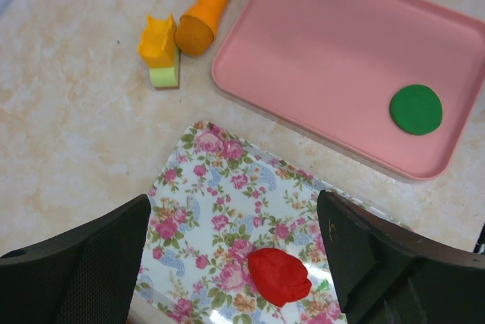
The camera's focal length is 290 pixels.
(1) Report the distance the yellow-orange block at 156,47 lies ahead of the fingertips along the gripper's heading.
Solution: About 23.4 centimetres
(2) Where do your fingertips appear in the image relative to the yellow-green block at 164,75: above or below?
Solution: Below
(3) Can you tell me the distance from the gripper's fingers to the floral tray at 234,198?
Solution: About 20.0 centimetres
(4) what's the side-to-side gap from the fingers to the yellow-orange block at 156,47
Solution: 9.4 centimetres left
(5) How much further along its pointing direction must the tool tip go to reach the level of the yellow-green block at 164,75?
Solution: About 23.6 centimetres
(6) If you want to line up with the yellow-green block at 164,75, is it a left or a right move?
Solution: Left
